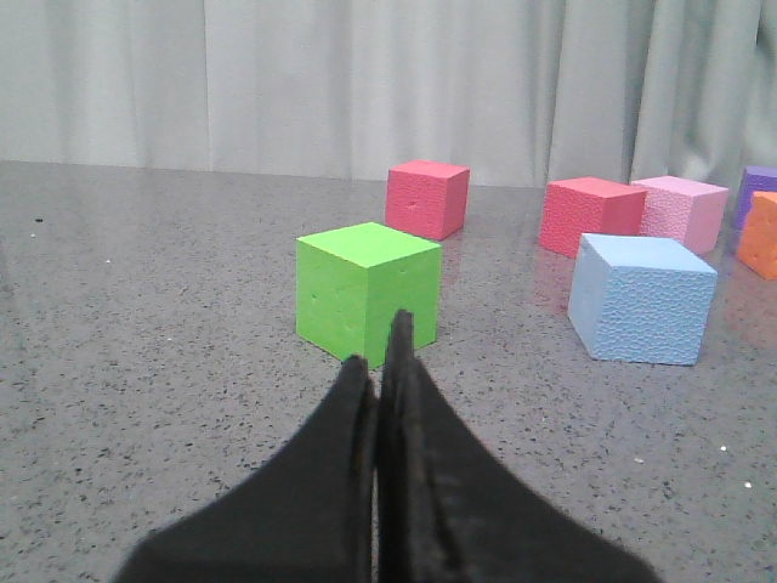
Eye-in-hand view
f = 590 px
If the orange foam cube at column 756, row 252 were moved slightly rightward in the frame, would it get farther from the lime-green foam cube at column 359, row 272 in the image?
yes
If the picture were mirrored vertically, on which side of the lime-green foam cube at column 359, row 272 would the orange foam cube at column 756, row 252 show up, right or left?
right
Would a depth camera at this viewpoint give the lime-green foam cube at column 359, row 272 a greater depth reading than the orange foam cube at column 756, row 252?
no
